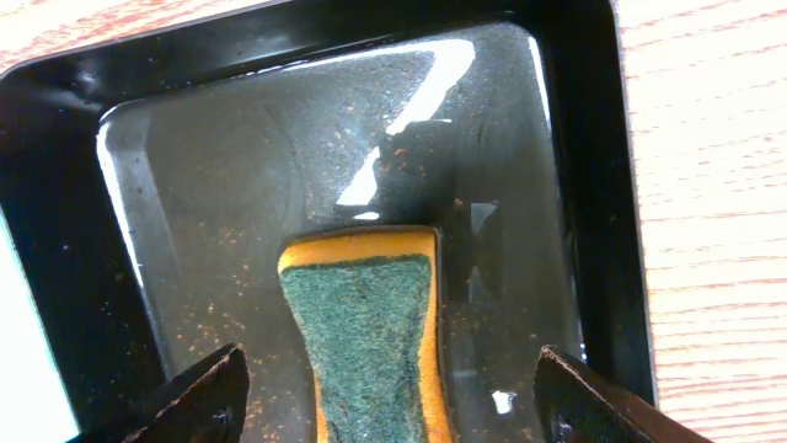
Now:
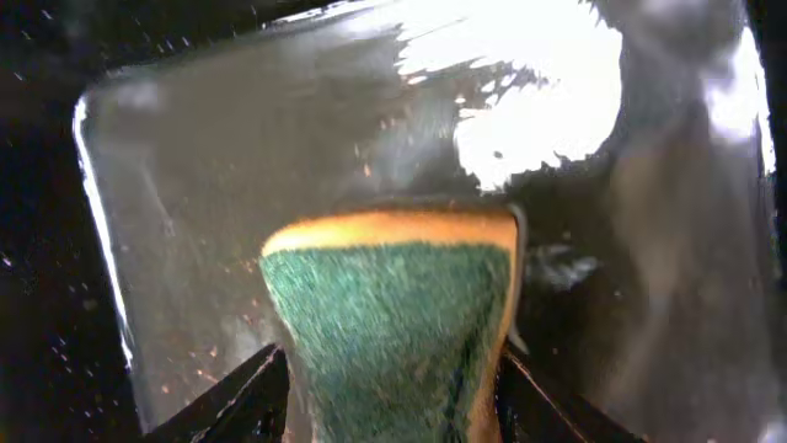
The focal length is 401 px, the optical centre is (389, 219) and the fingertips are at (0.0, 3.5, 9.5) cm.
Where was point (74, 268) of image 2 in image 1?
[107, 252]
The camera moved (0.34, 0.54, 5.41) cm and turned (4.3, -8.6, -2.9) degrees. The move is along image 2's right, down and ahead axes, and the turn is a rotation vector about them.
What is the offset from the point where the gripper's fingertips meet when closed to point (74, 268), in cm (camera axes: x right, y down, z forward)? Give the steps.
Same point in image 1: (107, 252)
Lens distortion: small
Without the rotation = (107, 252) rotated by (-4.3, 8.6, 2.9) degrees = (185, 267)
Shift in x = 185 - 74 = 111 px
Pixels from centre = 185 - 389 = -204 px
Depth = (focal length * move right - pixels from centre * move ahead) / shift = (401 * 0.34 - (-204) * 5.41) / 111 = (136.34 - (-1103.64)) / 111 = 1239.98 / 111 = 11.2 cm
Right of the camera: about -9.0 cm
Down from the camera: about 1.4 cm
Offset = (right, down, depth) - fingertips = (-9.0, 1.4, 11.2) - (0.0, 3.5, 9.5) = (-9.0, -2.1, 1.7) cm
Is that point where the fingertips would close? no
